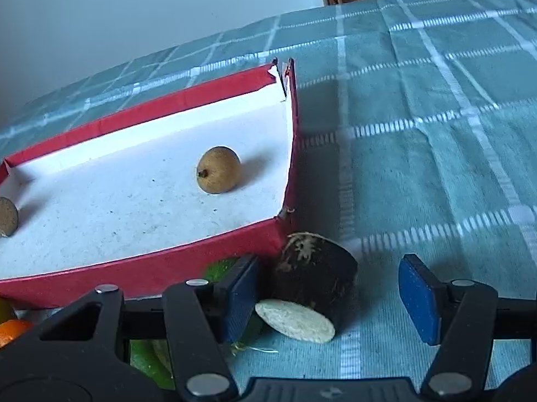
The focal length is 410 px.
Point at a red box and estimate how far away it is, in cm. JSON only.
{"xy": [112, 204], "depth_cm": 27.9}
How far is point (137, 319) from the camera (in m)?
0.08
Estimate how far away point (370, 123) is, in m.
0.29
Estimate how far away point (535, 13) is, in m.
0.42
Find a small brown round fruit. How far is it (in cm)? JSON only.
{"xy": [219, 169], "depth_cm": 24.8}
